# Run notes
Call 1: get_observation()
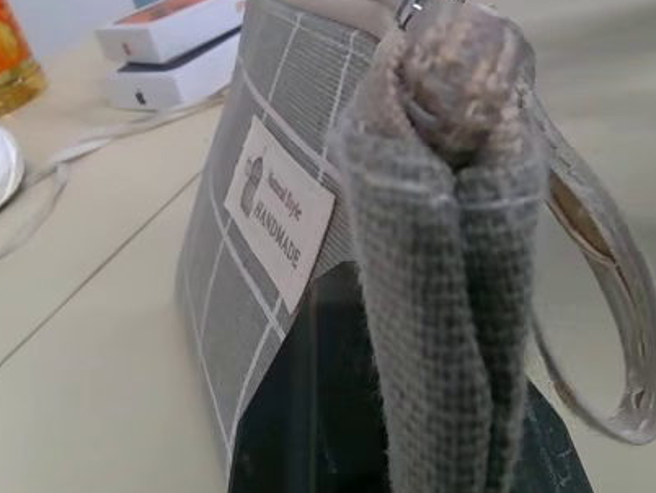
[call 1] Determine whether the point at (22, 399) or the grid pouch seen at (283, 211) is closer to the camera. The grid pouch seen at (283, 211)
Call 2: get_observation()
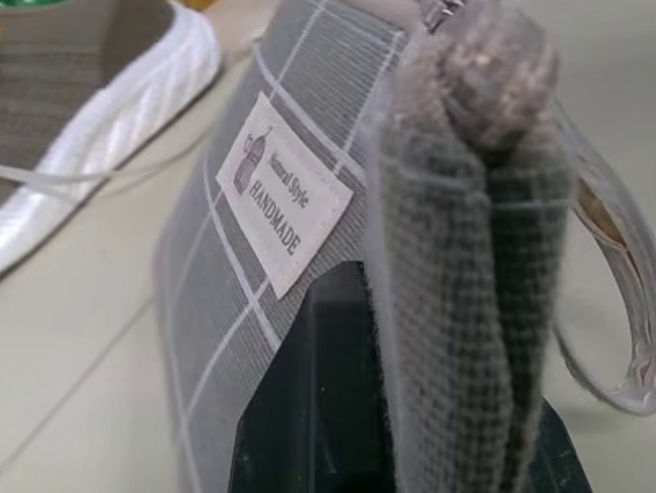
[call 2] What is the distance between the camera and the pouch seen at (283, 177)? 131mm
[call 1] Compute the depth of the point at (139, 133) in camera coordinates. 425mm
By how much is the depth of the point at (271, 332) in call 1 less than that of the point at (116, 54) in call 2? 215mm
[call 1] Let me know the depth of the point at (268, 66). 157mm
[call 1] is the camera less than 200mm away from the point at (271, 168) Yes
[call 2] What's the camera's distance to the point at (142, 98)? 358mm
